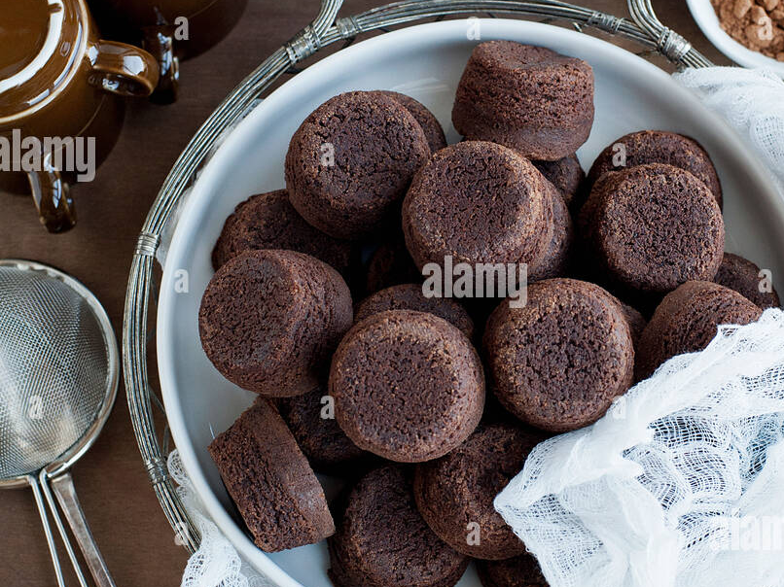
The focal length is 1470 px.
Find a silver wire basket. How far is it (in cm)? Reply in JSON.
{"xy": [250, 97], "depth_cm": 52.1}
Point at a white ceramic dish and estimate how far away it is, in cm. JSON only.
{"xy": [266, 171], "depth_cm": 52.6}
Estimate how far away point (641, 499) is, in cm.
45.5
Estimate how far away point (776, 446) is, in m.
0.470
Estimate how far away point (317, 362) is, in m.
0.471
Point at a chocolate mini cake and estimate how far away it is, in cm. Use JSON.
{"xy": [558, 355], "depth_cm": 45.6}
